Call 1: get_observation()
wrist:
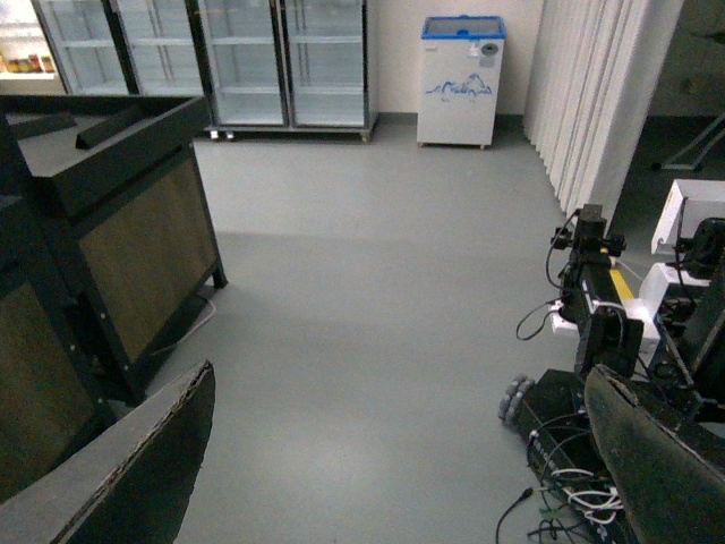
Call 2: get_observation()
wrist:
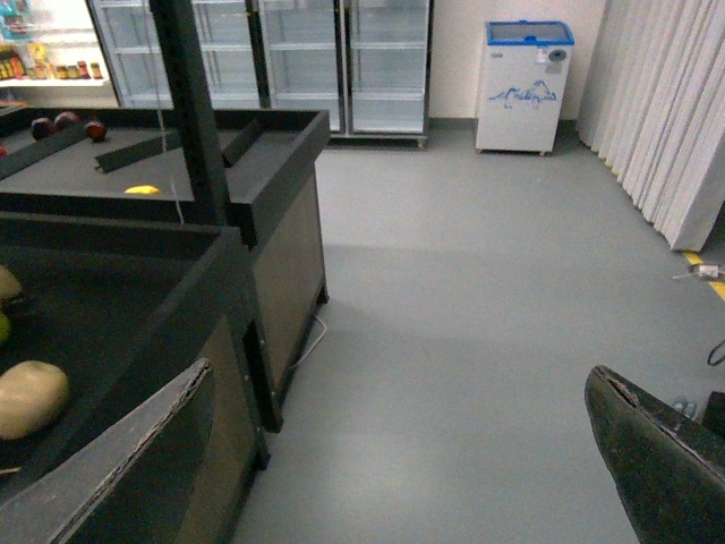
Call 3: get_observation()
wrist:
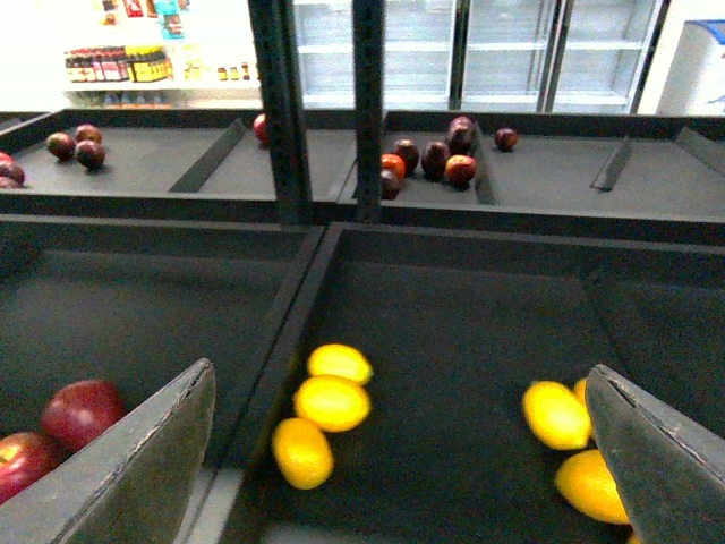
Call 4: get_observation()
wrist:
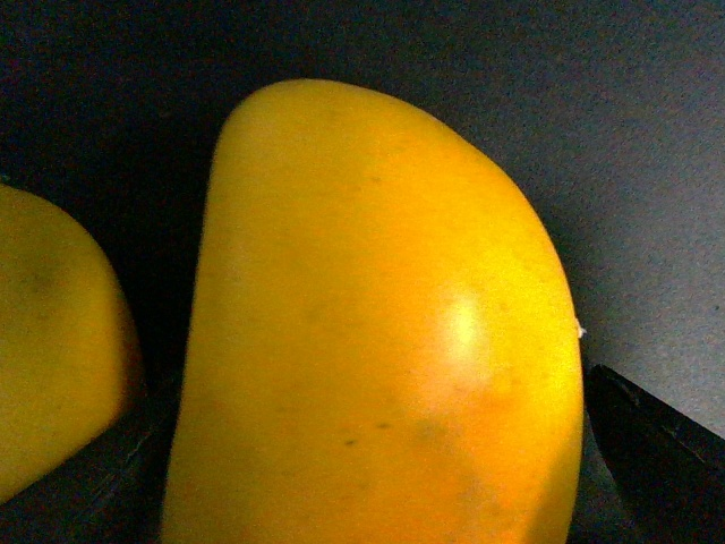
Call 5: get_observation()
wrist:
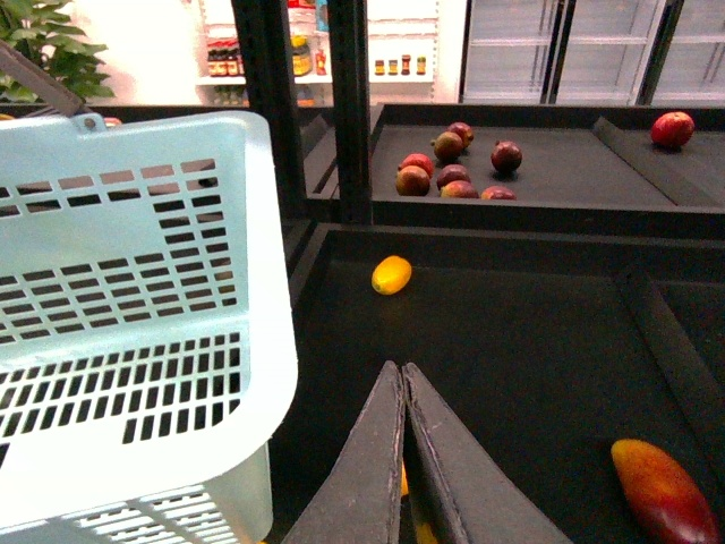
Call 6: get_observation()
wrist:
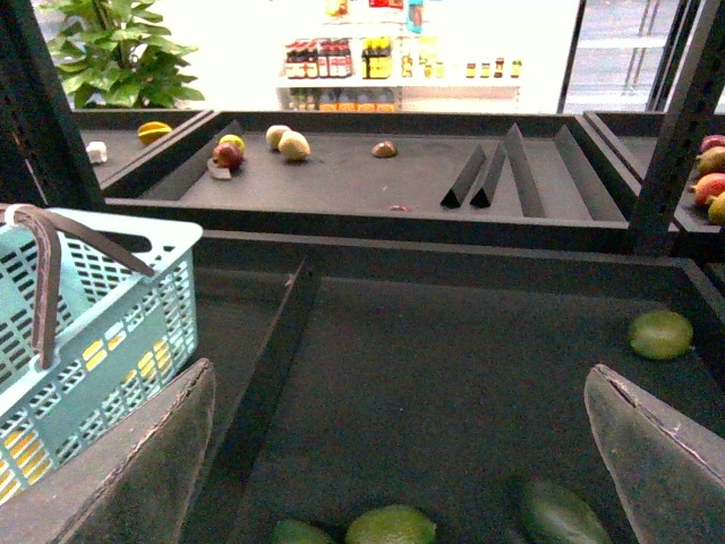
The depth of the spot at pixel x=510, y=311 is 73.6 cm.
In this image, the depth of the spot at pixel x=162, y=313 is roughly 52.2 cm.
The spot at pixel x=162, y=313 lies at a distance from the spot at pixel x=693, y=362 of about 70.0 cm.
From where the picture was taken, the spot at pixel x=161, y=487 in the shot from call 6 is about 7.7 cm away.
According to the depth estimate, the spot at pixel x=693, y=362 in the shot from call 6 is 61.8 cm from the camera.
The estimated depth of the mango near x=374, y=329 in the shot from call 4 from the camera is 5.9 cm.
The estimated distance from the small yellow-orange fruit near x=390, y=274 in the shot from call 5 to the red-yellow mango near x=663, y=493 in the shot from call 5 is 47.2 cm.
